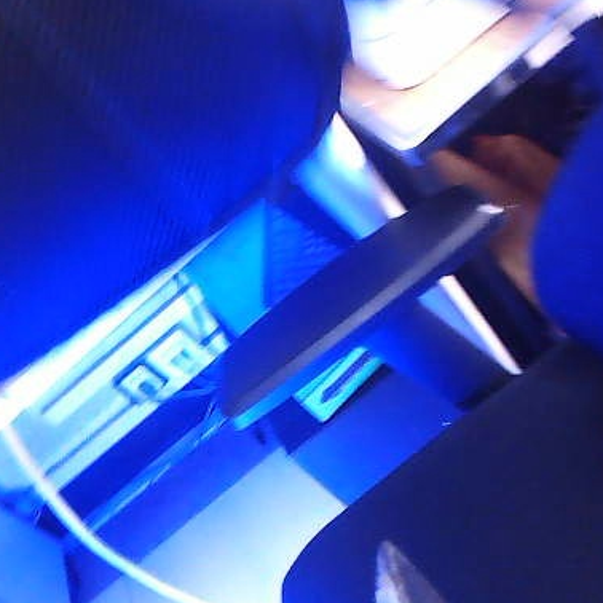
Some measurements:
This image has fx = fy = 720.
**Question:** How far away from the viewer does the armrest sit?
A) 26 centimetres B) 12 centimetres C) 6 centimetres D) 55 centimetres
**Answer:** D

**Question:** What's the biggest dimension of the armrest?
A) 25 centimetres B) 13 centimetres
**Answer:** A

